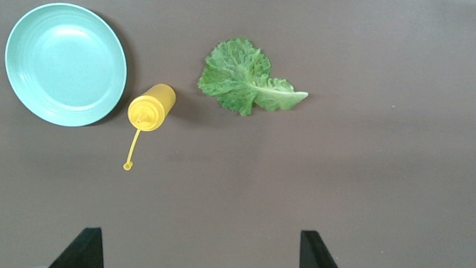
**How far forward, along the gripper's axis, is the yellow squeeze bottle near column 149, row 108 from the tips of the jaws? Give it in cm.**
27.1 cm.

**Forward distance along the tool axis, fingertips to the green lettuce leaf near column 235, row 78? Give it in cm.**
39.6 cm.

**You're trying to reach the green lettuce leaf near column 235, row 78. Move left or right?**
Right.

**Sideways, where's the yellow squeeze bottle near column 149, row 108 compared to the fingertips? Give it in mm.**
84 mm to the left.

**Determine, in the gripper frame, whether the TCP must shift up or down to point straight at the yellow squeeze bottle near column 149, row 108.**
Up.

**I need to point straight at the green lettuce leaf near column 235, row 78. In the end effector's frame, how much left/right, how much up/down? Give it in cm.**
2.9 cm to the right and 7.4 cm up.

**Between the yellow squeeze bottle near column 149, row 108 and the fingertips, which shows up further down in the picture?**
The fingertips.

